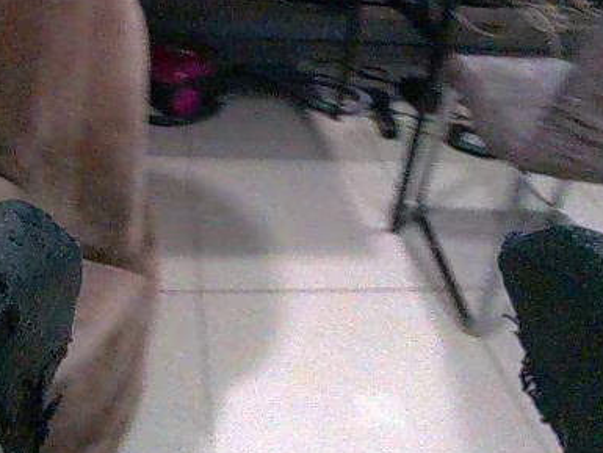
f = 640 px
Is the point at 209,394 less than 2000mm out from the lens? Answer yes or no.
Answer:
yes
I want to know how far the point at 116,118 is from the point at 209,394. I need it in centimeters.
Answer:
Roughly 58.0cm.
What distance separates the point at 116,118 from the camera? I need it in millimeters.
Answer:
I'd say 675mm.
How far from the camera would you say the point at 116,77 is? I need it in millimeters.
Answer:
Its depth is about 683mm.
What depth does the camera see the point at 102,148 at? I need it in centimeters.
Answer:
67.7cm.
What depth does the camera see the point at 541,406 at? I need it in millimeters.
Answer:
103mm, roughly.
